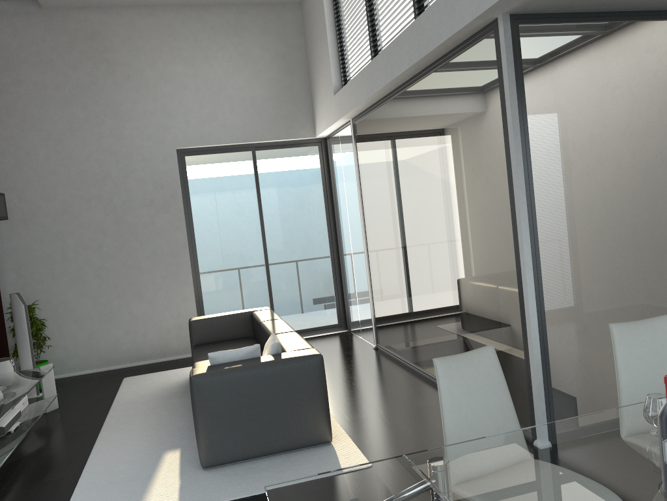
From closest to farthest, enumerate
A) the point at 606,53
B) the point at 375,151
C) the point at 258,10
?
the point at 606,53, the point at 375,151, the point at 258,10

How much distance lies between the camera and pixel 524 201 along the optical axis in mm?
3568

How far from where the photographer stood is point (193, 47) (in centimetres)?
744

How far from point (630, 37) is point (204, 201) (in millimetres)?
5376

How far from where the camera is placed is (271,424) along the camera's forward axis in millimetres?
3945

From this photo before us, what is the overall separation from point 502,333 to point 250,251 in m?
4.49

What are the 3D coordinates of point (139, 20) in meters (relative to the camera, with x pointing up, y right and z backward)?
(2.89, -2.44, -7.27)

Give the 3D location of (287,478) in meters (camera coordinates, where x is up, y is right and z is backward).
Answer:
(-1.42, -0.29, -3.61)

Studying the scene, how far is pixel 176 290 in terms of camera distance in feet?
24.5

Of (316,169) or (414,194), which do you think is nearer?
(414,194)

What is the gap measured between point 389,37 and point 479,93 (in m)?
1.76

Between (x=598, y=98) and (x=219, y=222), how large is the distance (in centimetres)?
516

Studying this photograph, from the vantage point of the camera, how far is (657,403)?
1.94 metres

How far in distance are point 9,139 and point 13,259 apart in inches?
56.8

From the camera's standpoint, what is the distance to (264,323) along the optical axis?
5514 mm

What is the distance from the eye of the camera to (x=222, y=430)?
386cm

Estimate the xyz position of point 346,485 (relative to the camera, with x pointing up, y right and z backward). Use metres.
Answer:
(-0.75, 0.04, -1.86)

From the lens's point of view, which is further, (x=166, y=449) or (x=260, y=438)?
(x=166, y=449)

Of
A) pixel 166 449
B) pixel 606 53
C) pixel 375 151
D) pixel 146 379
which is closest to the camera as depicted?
pixel 606 53

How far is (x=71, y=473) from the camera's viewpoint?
410cm

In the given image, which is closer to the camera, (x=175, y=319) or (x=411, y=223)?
(x=411, y=223)

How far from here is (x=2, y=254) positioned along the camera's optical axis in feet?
22.9

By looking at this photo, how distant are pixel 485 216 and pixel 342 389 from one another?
7.49 feet
